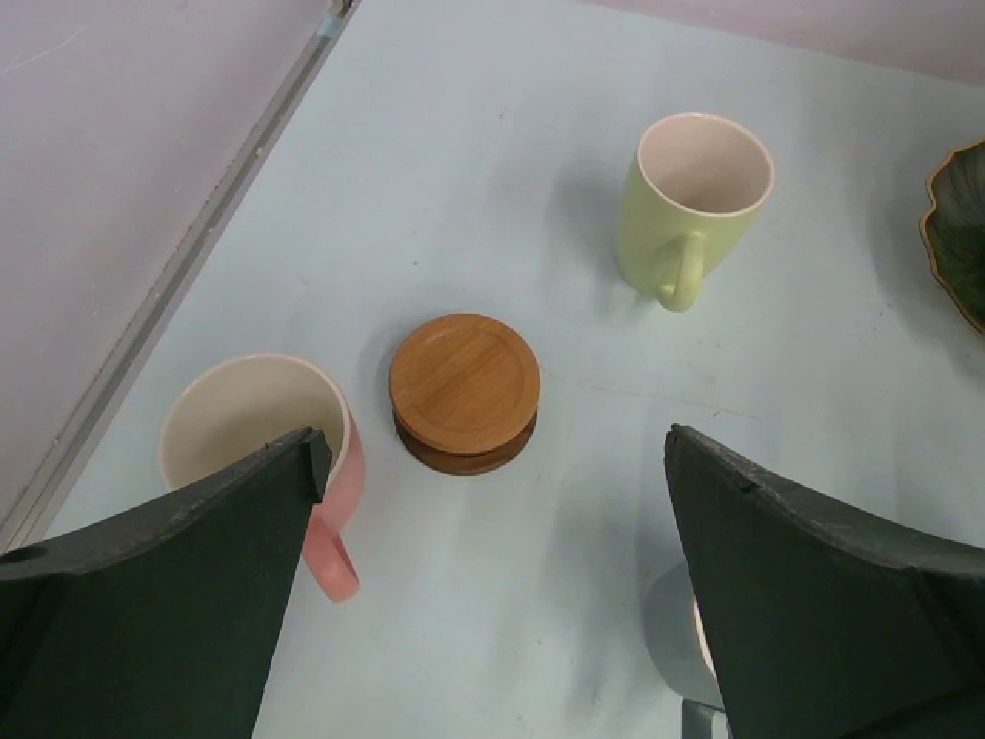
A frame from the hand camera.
Of the pink mug at (248, 401) and the yellow-green mug at (699, 183), the one in front from the camera's view is the pink mug.
Width-wise, the yellow-green mug at (699, 183) comes in at 2.9 inches.
The span of the yellow-green mug at (699, 183) along its longest direction is 4.5 inches.
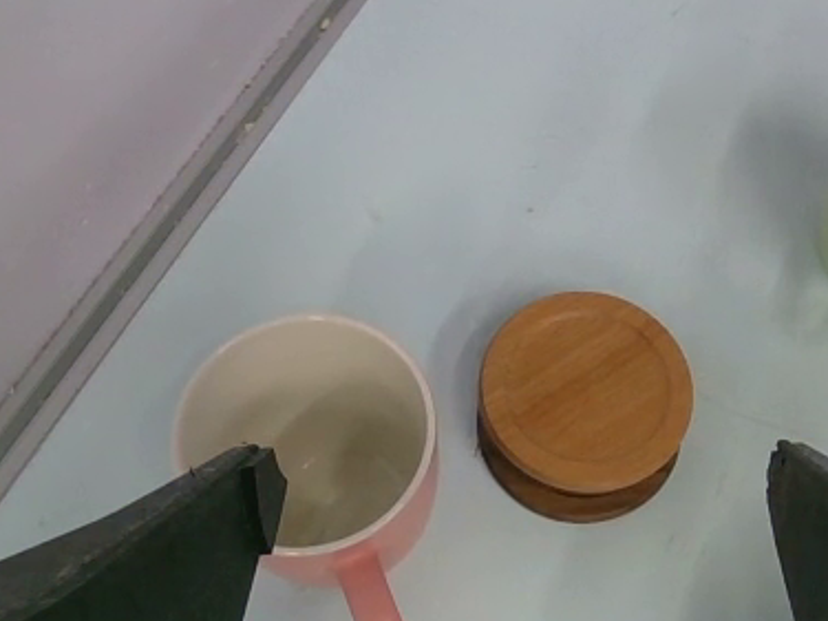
Width-wise, the brown coaster at (586, 379) comes in at 3.4 inches.
